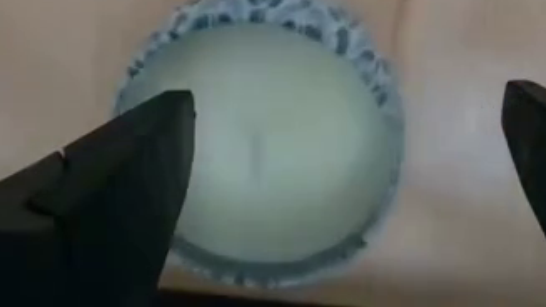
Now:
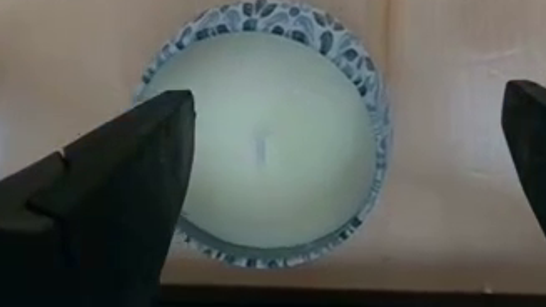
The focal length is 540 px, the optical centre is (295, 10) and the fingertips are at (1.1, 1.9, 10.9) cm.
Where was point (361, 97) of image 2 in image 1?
[379, 106]
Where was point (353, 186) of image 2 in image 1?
[356, 201]
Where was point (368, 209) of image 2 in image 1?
[374, 228]
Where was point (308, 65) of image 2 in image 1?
[319, 66]
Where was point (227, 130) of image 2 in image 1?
[222, 131]
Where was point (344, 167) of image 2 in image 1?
[348, 180]
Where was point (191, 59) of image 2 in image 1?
[186, 50]
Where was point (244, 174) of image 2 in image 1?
[236, 180]
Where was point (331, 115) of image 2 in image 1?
[340, 123]
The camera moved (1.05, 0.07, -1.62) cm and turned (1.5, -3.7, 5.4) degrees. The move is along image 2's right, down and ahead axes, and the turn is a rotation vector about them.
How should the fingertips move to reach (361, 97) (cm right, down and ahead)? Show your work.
In image 1: (379, 106)
Lens distortion: small
With the camera's turn undone = (379, 106) rotated by (-1.5, 3.7, -5.4) degrees = (425, 112)
Parallax in x = 425 - 361 = 64 px
Pixels from centre = 425 - 295 = 130 px
Depth = (focal length × move right - pixels from centre × move ahead) / parallax = (540 × 1.05 - 130 × (-1.62)) / 64 = (567 - (-210.6)) / 64 = 777.6 / 64 = 12.2 cm
Right of the camera = (x - centre x) × depth / focal length = (361 - 295) × 12.2 / 540 = 1.5 cm
Down from the camera = (y - centre y) × depth / focal length = (97 - 10) × 12.2 / 540 = 2.0 cm
Offset = (right, down, depth) - fingertips = (1.5, 2.0, 12.2) - (1.1, 1.9, 10.9) = (0.4, 0.1, 1.3) cm
Would the fingertips close on that exact spot? maybe
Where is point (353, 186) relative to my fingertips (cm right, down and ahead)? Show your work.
In image 1: (356, 201)
Lens distortion: small
With the camera's turn undone = (356, 201) rotated by (-1.5, 3.7, -5.4) degrees = (411, 211)
Parallax in x = 411 - 353 = 58 px
Pixels from centre = 411 - 295 = 116 px
Depth = (focal length × move right - pixels from centre × move ahead) / parallax = (540 × 1.05 - 116 × (-1.62)) / 58 = (567 - (-187.92)) / 58 = 754.92 / 58 = 13.0 cm
Right of the camera = (x - centre x) × depth / focal length = (353 - 295) × 13.0 / 540 = 1.4 cm
Down from the camera = (y - centre y) × depth / focal length = (186 - 10) × 13.0 / 540 = 4.2 cm
Offset = (right, down, depth) - fingertips = (1.4, 4.2, 13.0) - (1.1, 1.9, 10.9) = (0.3, 2.3, 2.1) cm
Would the fingertips close on that exact spot? no
